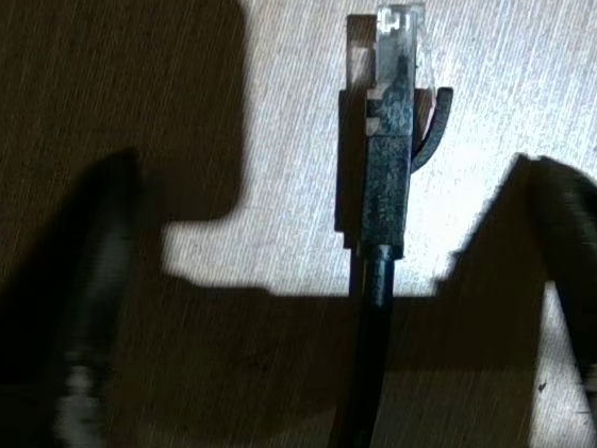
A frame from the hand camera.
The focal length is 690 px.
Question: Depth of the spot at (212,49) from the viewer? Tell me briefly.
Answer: Along the camera's viewing axis, the spot at (212,49) is 13.2 centimetres out.

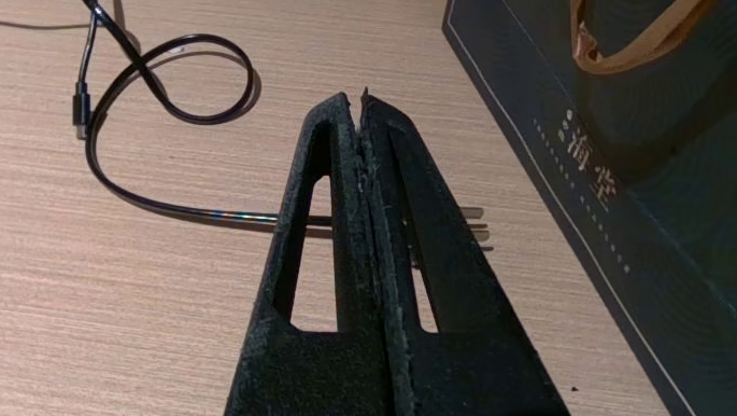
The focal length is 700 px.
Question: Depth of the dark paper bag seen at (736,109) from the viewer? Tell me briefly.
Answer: Along the camera's viewing axis, the dark paper bag seen at (736,109) is 21.3 centimetres out.

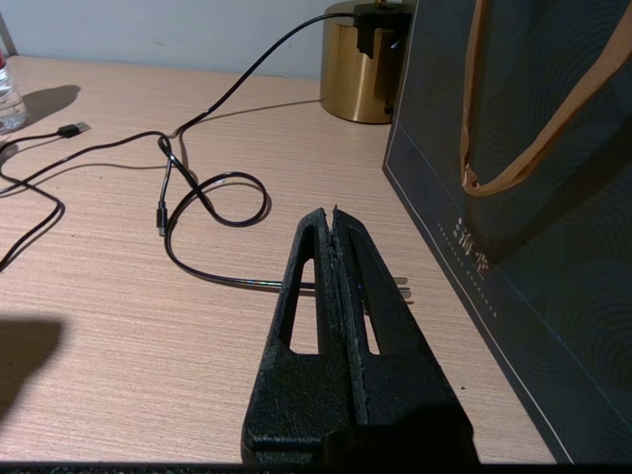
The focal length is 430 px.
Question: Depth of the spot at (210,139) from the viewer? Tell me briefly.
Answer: Along the camera's viewing axis, the spot at (210,139) is 44.9 centimetres out.

